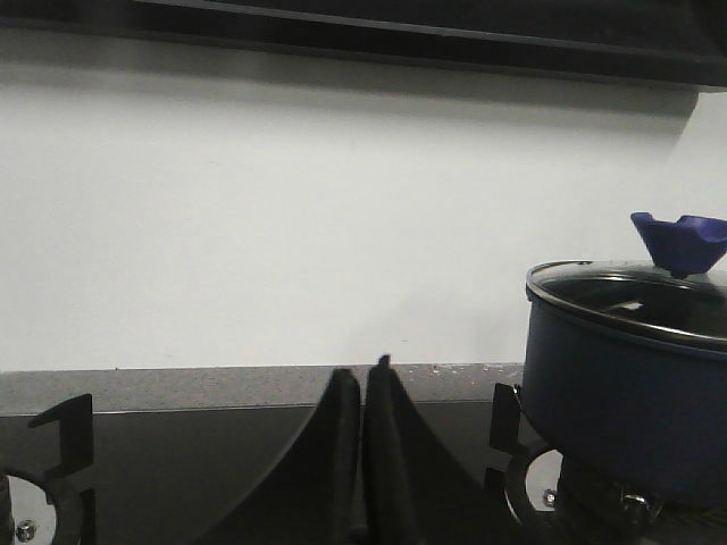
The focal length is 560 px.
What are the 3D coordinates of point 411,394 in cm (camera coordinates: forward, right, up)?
(52.8, 4.5, -13.9)

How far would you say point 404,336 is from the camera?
0.599 meters

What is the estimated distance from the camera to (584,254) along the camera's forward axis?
62.3cm

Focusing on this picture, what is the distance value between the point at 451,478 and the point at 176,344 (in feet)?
1.713

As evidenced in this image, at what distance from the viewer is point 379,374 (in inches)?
4.05

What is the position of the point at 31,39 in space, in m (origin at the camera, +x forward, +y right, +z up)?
(0.465, -0.276, 0.173)

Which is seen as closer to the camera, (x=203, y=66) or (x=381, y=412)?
(x=381, y=412)

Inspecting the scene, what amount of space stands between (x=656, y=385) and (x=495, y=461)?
0.591ft

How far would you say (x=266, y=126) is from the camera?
1.714 ft

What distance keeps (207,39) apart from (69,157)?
0.163 m

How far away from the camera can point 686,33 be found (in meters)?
0.548

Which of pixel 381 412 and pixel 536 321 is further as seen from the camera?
pixel 536 321

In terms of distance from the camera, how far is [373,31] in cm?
46.1

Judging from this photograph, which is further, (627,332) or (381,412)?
(627,332)

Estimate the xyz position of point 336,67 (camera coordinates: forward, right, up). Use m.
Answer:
(0.526, -0.026, 0.170)

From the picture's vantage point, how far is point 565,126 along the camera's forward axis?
589 millimetres

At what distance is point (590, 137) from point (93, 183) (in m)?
0.495

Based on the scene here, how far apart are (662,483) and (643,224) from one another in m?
0.141

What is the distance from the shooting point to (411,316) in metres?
0.595

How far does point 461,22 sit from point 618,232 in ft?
0.982

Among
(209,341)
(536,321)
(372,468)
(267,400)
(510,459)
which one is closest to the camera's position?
(372,468)

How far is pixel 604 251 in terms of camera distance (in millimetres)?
627

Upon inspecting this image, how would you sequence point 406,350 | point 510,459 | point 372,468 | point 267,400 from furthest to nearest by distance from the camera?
point 406,350 → point 267,400 → point 510,459 → point 372,468
